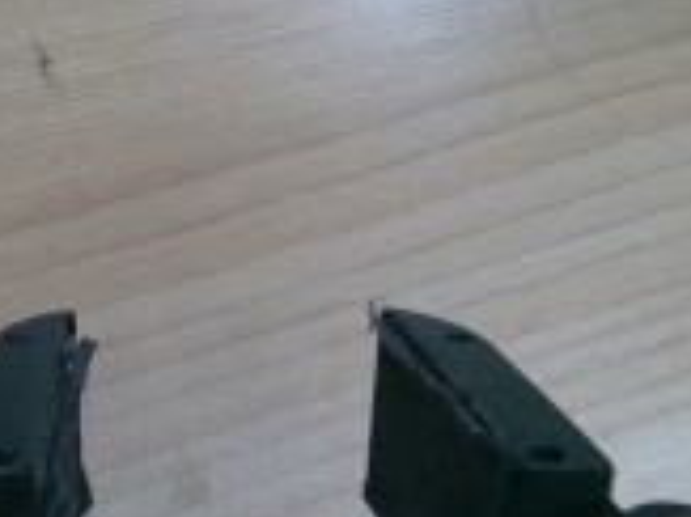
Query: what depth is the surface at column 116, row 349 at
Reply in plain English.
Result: The depth is 0.156 m.
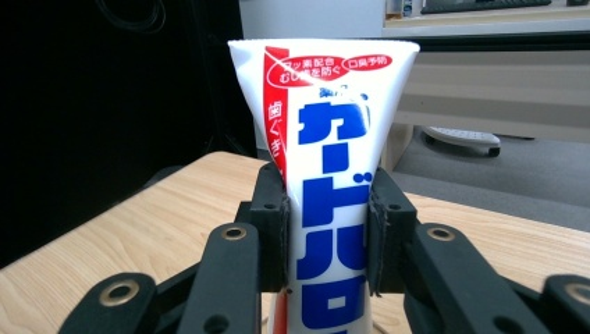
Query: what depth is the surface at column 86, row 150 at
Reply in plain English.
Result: The depth is 1.157 m.
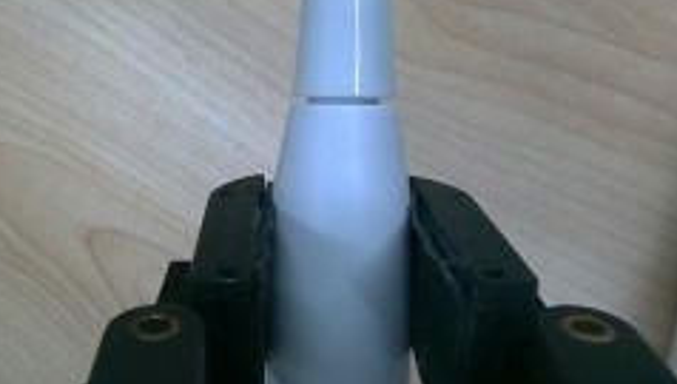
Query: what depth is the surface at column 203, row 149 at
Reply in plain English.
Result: The depth is 0.176 m.
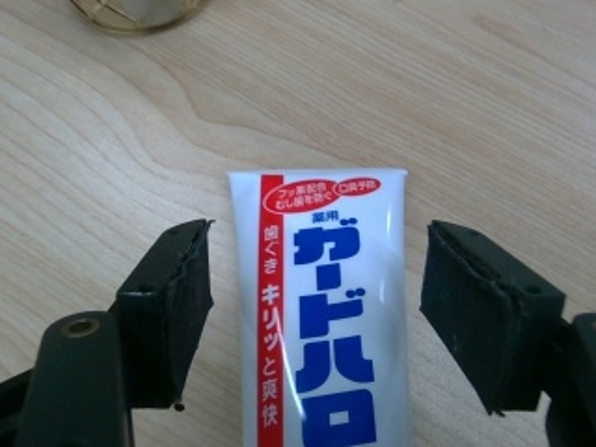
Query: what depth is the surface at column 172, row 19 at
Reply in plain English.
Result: The depth is 0.170 m.
